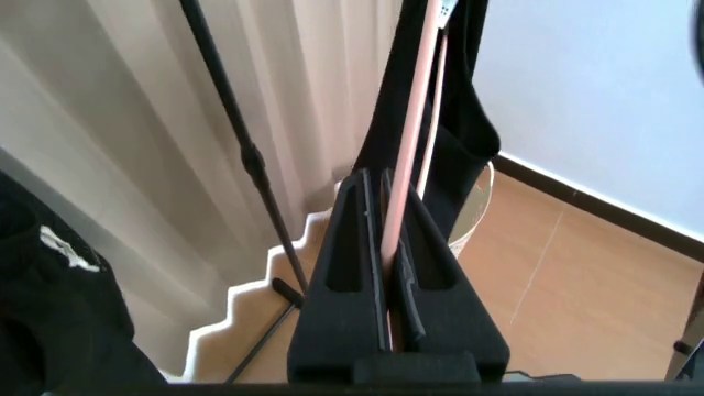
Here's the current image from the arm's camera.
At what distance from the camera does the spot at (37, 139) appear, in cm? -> 52.5 cm
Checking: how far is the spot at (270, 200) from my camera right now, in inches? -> 26.4 in
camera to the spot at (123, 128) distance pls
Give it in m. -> 0.635 m
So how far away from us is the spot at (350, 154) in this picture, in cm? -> 146.0 cm
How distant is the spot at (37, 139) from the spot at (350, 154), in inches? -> 41.3 in
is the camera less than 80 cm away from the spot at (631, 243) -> nope
